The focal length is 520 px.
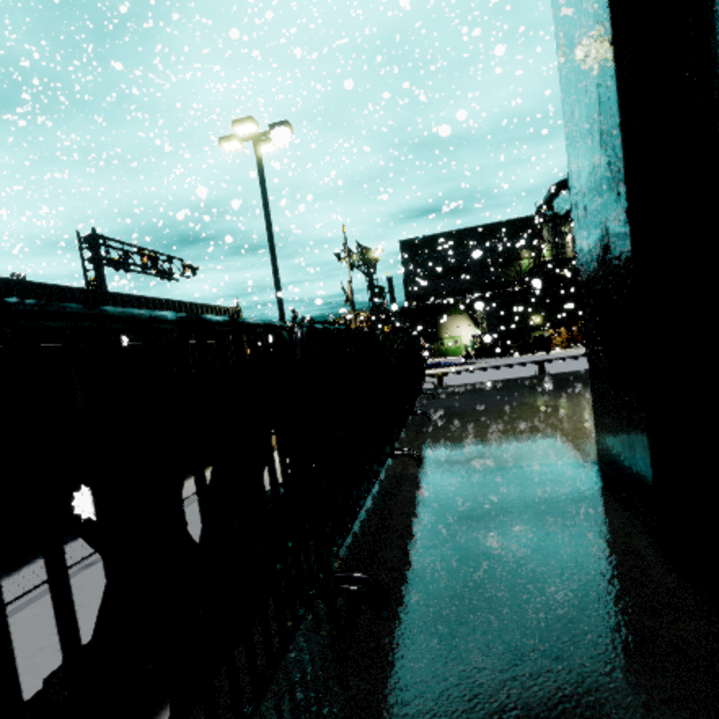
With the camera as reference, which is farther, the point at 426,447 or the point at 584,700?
the point at 426,447

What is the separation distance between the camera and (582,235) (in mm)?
2973

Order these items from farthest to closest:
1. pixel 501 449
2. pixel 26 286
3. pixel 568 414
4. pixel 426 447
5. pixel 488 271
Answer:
pixel 488 271 → pixel 26 286 → pixel 568 414 → pixel 426 447 → pixel 501 449

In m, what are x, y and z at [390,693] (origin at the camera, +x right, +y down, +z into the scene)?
(0.08, 0.84, 1.26)

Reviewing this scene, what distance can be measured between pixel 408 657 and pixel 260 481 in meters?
0.67

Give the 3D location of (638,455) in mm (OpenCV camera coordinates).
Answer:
(1247, 442, 2426)

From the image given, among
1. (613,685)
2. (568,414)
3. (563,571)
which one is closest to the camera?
(613,685)

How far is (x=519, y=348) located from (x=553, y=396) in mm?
42116

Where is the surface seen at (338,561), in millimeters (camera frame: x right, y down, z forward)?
(-91, 851, 2129)

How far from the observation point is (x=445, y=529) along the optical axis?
2370 mm

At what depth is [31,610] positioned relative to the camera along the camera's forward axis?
558cm

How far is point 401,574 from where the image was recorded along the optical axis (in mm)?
1939

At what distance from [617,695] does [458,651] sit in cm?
39

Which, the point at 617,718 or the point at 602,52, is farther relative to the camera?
the point at 602,52

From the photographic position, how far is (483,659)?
137 cm

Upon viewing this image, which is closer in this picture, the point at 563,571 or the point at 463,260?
the point at 563,571

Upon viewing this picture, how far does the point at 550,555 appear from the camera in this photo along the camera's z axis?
1.98m

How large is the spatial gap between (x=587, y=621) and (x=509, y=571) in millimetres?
391

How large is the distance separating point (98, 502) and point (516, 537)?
189cm

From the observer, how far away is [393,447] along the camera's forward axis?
3.65 m

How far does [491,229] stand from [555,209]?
1028 cm

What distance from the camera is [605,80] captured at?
2367 mm

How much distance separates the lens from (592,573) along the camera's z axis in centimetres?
180
